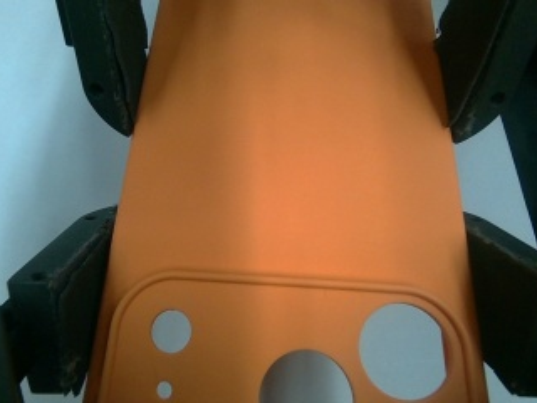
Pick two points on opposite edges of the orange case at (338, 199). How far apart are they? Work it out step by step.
True size ~ 6.8 cm
Opposite edges: (122, 201), (459, 199)
Size in the image = sqrt((459 - 122)**2 + (201 - 199)**2) = 337 px
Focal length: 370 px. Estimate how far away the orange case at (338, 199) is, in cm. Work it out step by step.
Distance from the camera = focal length * true size / size in the image = 370 * 6.8 / 337 = 7.5 cm
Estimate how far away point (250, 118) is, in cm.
8.1
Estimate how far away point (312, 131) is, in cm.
7.9
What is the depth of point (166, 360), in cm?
6.7
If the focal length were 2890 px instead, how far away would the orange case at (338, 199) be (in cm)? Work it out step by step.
Distance from the camera = focal length * true size / size in the image = 2890 * 6.8 / 337 = 58.3 cm
